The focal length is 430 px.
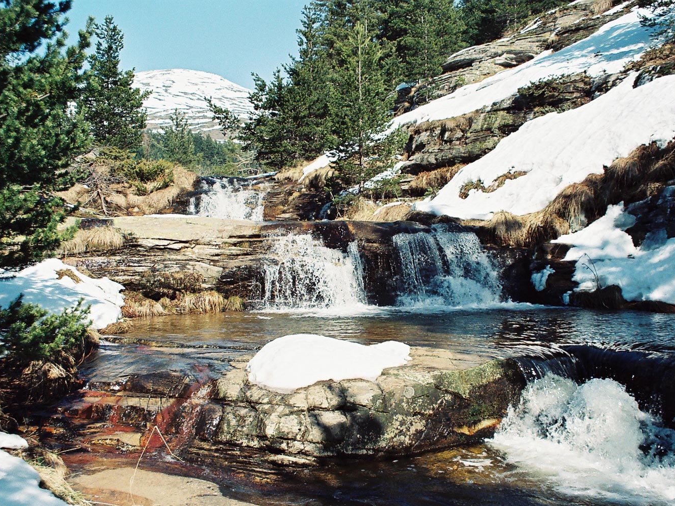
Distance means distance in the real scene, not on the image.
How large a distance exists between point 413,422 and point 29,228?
4031mm

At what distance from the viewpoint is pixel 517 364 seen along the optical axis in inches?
193

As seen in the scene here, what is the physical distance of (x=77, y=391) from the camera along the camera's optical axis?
4.94 meters

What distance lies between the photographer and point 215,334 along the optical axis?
23.8 ft

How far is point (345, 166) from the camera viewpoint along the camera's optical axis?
54.3ft

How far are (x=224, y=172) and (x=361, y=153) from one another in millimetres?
35949

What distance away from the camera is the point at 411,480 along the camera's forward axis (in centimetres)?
357

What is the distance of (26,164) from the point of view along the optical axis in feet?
12.6

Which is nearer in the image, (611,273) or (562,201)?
(611,273)

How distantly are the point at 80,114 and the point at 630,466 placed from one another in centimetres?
601

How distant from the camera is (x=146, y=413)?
4.34 m

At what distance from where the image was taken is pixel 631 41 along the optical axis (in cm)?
1766

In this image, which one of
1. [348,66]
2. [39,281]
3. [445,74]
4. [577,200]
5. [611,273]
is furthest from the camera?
[445,74]

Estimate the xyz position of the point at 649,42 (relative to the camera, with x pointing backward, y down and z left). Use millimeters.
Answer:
(-16753, -8362, -12378)

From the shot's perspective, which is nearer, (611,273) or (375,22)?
(611,273)

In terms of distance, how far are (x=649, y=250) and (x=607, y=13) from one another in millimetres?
20303

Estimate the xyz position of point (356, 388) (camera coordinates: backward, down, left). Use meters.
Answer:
(-4.18, 1.32, -0.19)

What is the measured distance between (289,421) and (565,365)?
134 inches

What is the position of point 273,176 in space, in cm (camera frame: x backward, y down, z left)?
(-2286, -404, 337)

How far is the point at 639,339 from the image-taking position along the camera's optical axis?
5660 millimetres

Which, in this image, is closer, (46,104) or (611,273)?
(46,104)

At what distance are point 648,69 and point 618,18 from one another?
32.2ft

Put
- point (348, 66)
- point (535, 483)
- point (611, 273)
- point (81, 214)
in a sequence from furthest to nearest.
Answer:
1. point (348, 66)
2. point (81, 214)
3. point (611, 273)
4. point (535, 483)
